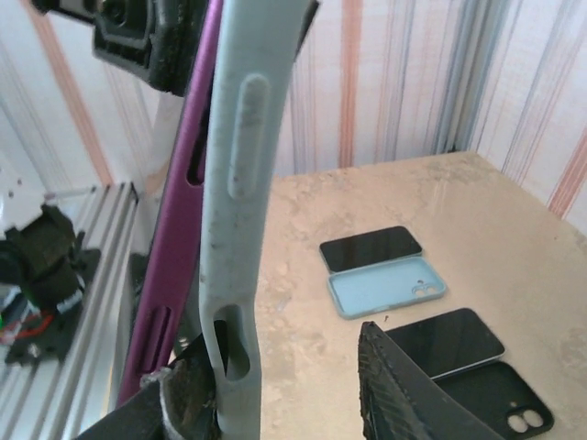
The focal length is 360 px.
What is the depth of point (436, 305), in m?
0.470
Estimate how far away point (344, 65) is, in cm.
70.5
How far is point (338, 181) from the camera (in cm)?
72.8
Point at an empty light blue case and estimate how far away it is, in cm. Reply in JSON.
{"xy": [386, 286], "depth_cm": 49.6}
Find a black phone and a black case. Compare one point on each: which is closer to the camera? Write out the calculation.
Black phone: at (371, 249), depth ≈ 54.9 cm
Black case: at (499, 402), depth ≈ 36.7 cm
Depths: 36.7 < 54.9
Closer: black case
